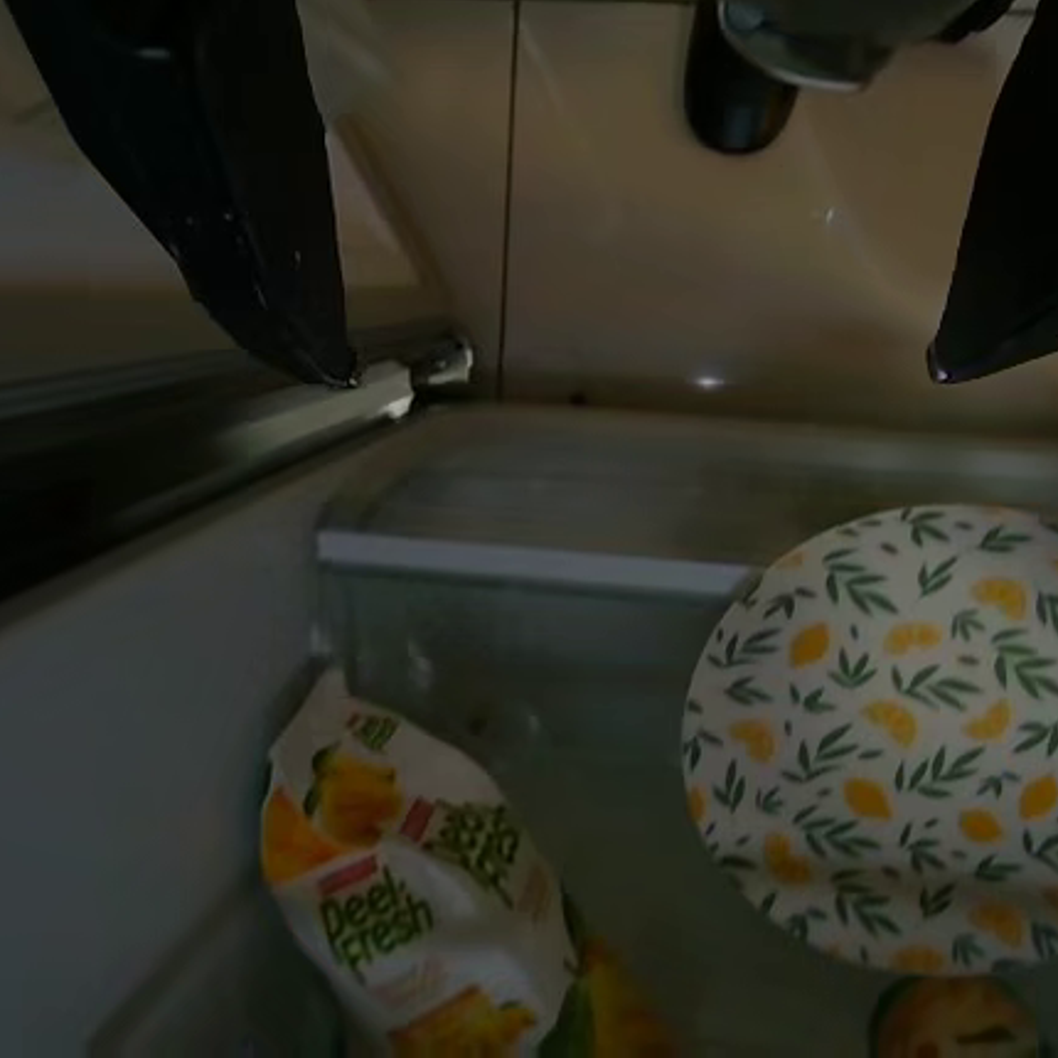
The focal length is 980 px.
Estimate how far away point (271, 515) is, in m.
0.242
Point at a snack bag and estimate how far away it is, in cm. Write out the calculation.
Pixel: (402, 872)
Edges: (329, 978), (528, 842)
Span in pixels = √((528 - 329)² + (978 - 842)²) = 241 px
Physical span ≈ 6.0 cm
Distance from the camera = focal length × physical span / span in pixels = 980 × 6.0 / 241 = 24.4 cm
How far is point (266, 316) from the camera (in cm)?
8.9
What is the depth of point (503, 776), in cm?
27.0
